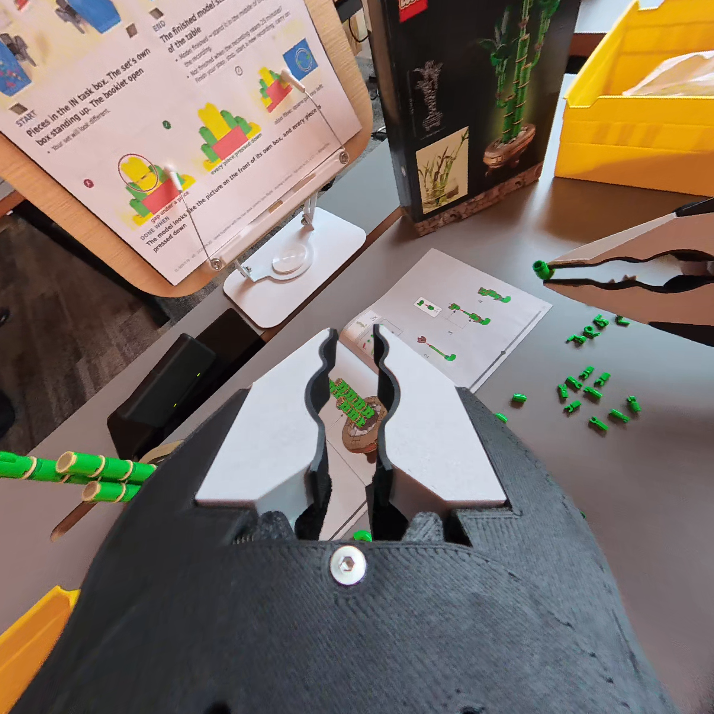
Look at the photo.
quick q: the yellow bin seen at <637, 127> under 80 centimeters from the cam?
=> yes
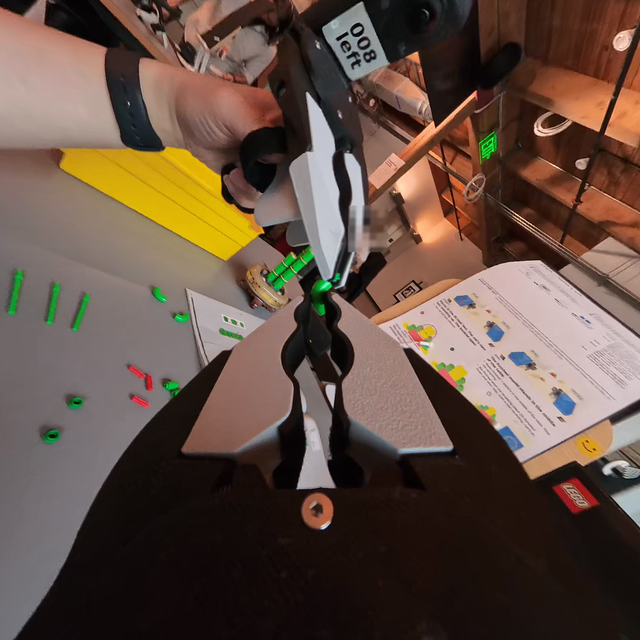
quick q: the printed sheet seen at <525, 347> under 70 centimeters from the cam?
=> yes
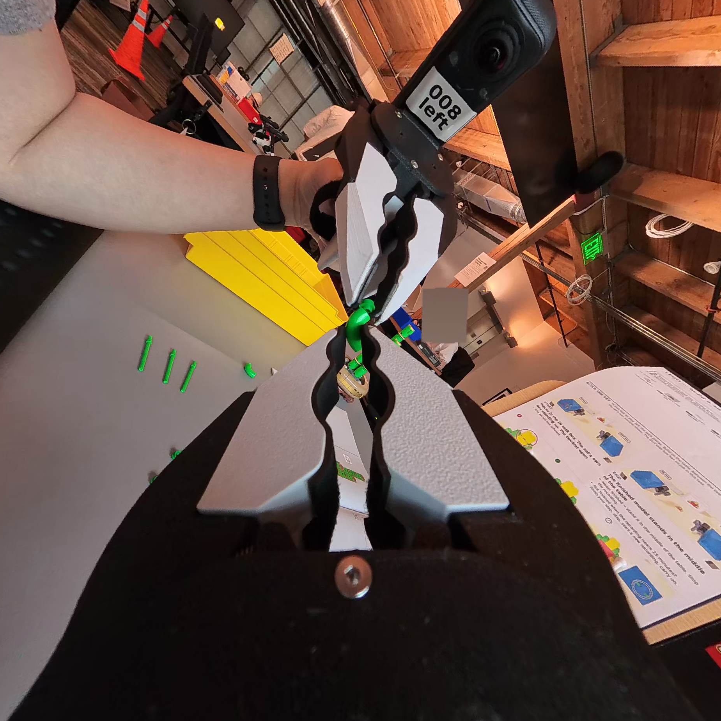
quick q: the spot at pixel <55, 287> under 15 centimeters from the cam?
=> no
